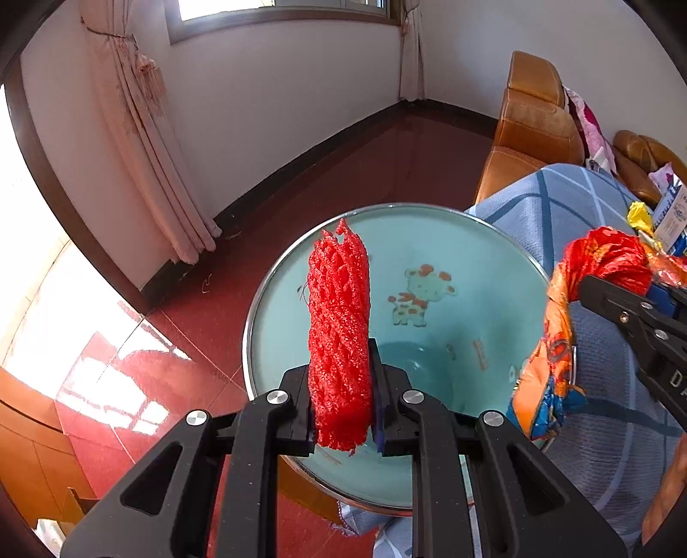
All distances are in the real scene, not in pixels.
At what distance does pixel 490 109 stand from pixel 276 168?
2.045 meters

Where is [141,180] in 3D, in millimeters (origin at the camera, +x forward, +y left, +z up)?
(559, 586, 294)

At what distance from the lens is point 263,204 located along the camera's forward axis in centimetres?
122.4

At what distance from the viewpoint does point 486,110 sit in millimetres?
1801

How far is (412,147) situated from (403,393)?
1861 millimetres

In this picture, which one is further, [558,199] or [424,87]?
[424,87]

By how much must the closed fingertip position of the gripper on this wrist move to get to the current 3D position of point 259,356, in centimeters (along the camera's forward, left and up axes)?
(2.4, 5.2, -1.2)

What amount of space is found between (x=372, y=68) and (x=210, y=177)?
4.571 ft

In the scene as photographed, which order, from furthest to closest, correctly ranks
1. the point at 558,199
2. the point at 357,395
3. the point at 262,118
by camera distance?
the point at 262,118
the point at 558,199
the point at 357,395

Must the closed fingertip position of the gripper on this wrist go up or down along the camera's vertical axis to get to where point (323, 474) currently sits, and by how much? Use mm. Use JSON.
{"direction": "down", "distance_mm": 65}

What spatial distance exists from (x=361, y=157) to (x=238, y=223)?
859 mm

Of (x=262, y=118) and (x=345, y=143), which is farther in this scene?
(x=345, y=143)

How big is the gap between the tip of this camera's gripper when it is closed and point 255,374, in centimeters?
5.8

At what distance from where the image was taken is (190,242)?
0.801 meters

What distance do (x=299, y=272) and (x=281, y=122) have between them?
3.868 feet

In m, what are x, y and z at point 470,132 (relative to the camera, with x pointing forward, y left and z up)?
(1.844, -1.104, 1.295)

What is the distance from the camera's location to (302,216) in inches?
45.82

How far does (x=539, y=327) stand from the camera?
0.501 ft

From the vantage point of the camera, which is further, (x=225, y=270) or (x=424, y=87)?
(x=424, y=87)

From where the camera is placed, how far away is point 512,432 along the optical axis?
0.056 metres

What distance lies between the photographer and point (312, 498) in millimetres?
257

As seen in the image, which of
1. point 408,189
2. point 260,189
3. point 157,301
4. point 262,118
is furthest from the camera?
point 408,189

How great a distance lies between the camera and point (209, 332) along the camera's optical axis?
0.820m

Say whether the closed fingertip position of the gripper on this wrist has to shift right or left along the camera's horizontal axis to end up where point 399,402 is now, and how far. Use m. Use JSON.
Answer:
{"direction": "right", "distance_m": 0.018}

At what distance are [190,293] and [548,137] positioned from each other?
5.075 ft

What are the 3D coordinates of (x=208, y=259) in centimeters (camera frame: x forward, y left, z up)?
(101.6, 57.0, 9.7)

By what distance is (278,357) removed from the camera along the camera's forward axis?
0.163 m
